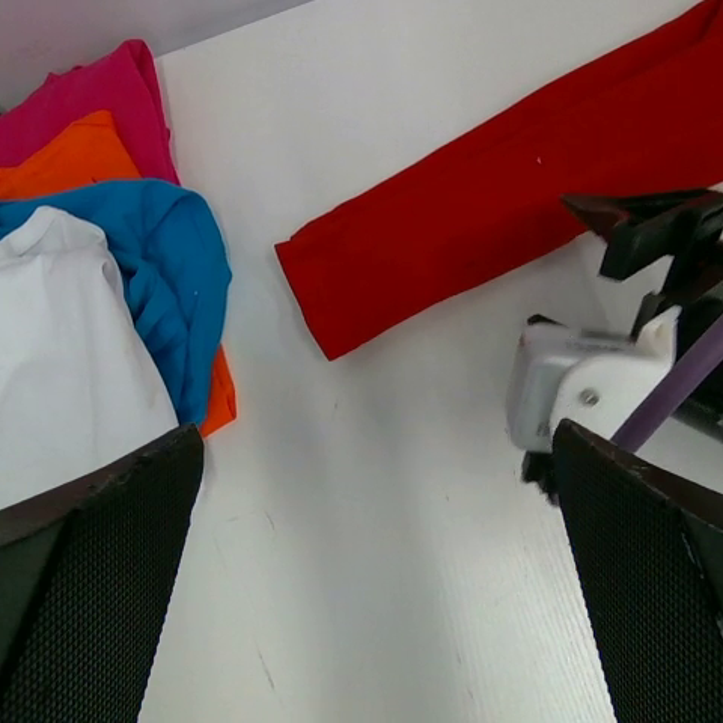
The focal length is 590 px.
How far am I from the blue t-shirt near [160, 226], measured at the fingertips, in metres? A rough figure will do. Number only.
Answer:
0.32
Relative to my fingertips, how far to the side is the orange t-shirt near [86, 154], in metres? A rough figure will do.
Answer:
left: 0.21
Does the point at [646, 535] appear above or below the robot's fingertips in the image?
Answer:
below
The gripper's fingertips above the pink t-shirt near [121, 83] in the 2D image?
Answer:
no
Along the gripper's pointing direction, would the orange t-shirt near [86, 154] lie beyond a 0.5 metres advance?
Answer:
no
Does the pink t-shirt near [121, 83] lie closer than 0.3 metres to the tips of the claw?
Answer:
no
